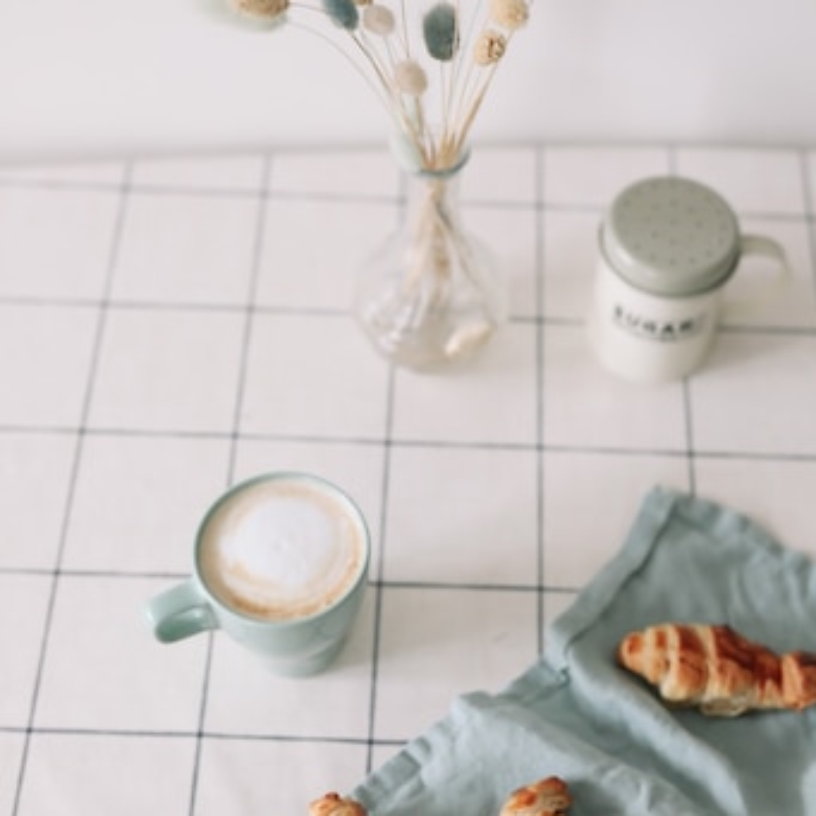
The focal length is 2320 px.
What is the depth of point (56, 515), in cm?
139.3
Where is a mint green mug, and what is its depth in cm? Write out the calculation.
Location: (273, 573)
Endpoints: (159, 640), (360, 510)
Apparent span = √((360 − 159)² + (640 − 510)²) = 239 px
Real span ≈ 13.3 cm
Depth = focal length × real span / apparent span = 2320 × 13.3 / 239 = 129.1 cm
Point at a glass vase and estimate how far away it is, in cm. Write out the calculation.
Location: (431, 281)
Endpoints: (427, 369), (436, 171)
Apparent span = √((436 − 427)² + (369 − 171)²) = 198 px
Real span ≈ 12.3 cm
Depth = focal length × real span / apparent span = 2320 × 12.3 / 198 = 144.1 cm
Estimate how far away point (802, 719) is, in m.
1.335
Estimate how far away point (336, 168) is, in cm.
154.7
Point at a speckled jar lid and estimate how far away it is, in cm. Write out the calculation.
Location: (671, 238)
Endpoints: (604, 223), (740, 250)
Apparent span = √((740 − 604)² + (250 − 223)²) = 139 px
Real span ≈ 8.4 cm
Depth = focal length × real span / apparent span = 2320 × 8.4 / 139 = 140.2 cm
